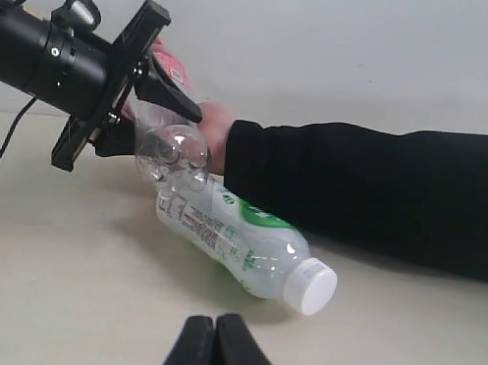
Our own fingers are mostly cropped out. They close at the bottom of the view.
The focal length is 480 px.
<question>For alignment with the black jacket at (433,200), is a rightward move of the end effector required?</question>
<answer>Yes</answer>
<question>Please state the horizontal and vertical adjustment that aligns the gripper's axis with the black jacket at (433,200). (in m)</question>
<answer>Move 0.187 meters right and 0.053 meters down.</answer>
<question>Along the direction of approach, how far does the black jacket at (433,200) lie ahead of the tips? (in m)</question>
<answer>Around 0.278 meters forward.</answer>
